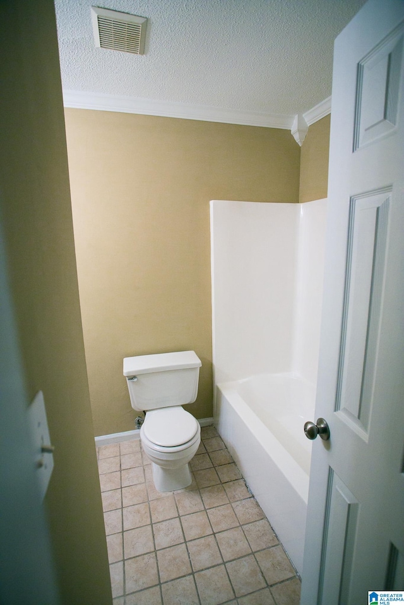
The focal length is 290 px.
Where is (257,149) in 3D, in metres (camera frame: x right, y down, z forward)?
(0.43, -1.21, 2.29)

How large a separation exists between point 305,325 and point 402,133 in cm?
198

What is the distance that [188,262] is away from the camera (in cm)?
228

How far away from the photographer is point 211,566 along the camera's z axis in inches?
57.4

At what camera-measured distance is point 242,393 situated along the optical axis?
2369 mm

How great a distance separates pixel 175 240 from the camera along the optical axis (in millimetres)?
2227

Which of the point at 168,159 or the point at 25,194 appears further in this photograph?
the point at 168,159

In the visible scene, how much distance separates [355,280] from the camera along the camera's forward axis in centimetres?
81

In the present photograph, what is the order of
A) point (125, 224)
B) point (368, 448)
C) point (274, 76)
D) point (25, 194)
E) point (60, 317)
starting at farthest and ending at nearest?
1. point (125, 224)
2. point (274, 76)
3. point (368, 448)
4. point (60, 317)
5. point (25, 194)

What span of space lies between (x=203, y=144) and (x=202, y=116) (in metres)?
0.18

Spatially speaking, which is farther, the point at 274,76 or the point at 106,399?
the point at 106,399

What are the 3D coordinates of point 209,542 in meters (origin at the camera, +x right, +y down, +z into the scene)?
(0.04, 1.30, 1.58)

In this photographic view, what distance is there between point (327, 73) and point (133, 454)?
2854mm

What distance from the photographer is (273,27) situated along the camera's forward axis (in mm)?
1338

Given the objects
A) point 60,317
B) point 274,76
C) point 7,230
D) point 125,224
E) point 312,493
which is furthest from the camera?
point 125,224

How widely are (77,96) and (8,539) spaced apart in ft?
7.53

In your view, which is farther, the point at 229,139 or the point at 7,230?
the point at 229,139

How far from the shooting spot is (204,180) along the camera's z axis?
221 centimetres

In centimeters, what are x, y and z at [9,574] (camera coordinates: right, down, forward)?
(-21, 30, 32)

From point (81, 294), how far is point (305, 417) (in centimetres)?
198

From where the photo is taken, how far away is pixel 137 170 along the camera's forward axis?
207cm

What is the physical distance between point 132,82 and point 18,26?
5.25 ft

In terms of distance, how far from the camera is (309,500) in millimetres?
1062
